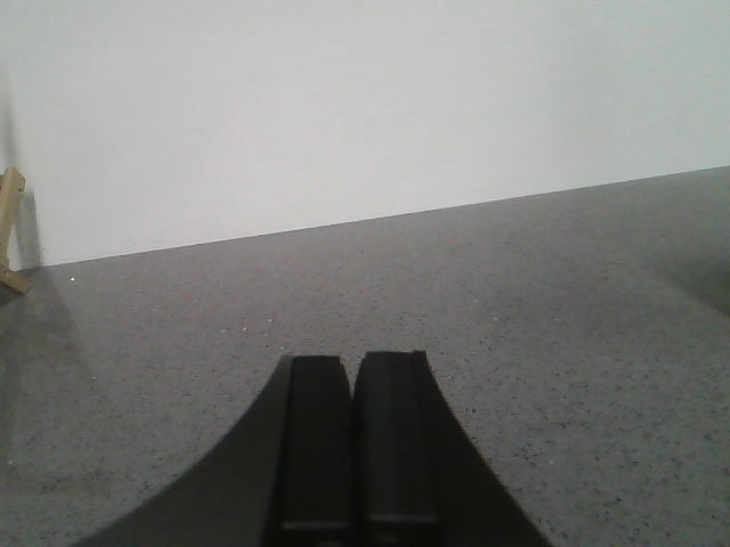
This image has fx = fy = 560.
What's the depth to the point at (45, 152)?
647 mm
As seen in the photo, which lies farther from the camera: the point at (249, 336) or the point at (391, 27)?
the point at (391, 27)
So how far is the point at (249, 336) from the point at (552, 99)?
467 mm
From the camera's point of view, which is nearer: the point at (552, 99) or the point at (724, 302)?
the point at (724, 302)
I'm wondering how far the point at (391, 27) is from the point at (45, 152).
416 mm
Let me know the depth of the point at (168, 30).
619 mm
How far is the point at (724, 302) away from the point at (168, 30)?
580 mm
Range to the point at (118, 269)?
620 mm
